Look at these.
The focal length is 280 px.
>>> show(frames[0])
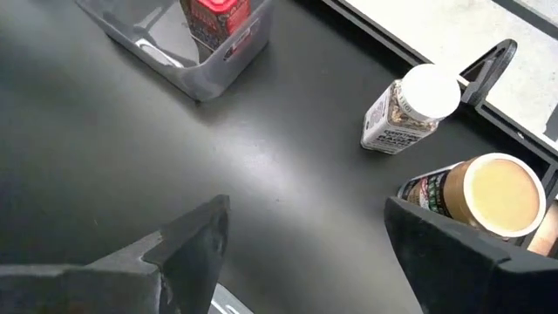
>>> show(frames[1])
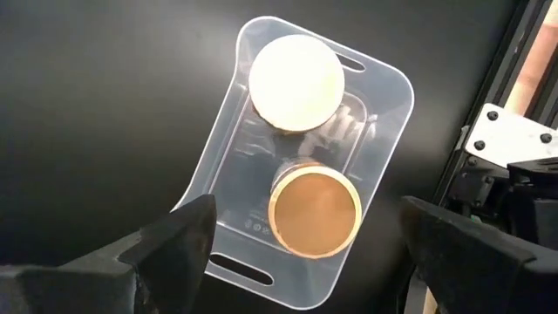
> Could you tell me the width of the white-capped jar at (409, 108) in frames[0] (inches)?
The real width of the white-capped jar at (409, 108) in frames[0] is roughly 2.1 inches.
